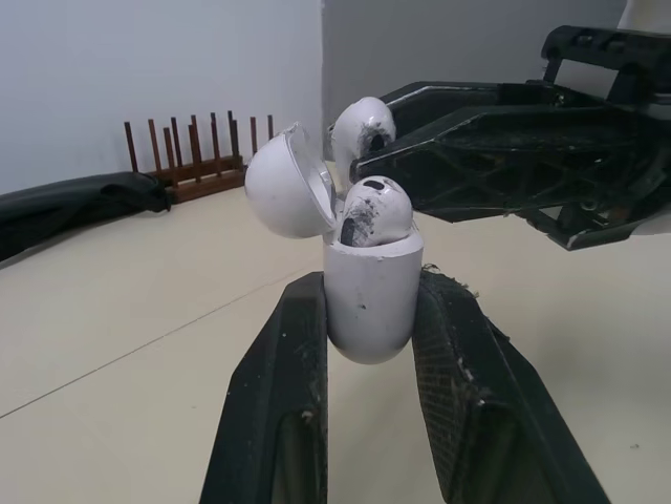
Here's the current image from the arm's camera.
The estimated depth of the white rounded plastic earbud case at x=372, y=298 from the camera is 8 cm.
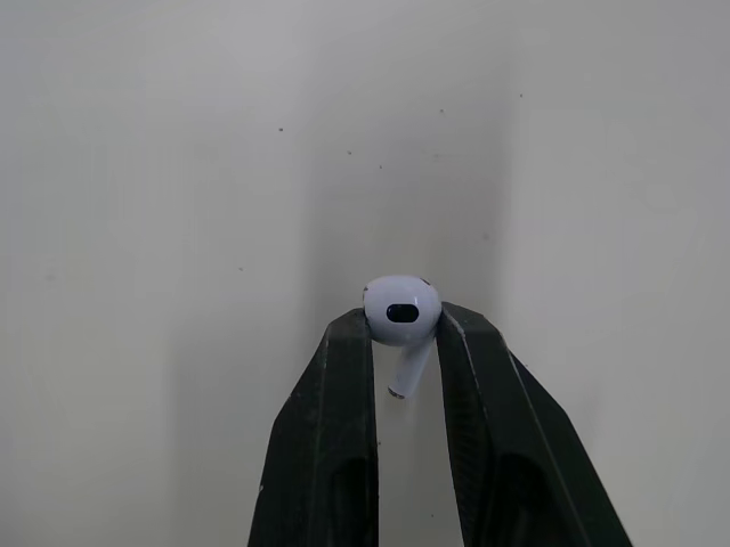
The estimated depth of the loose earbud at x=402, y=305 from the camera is 9 cm.
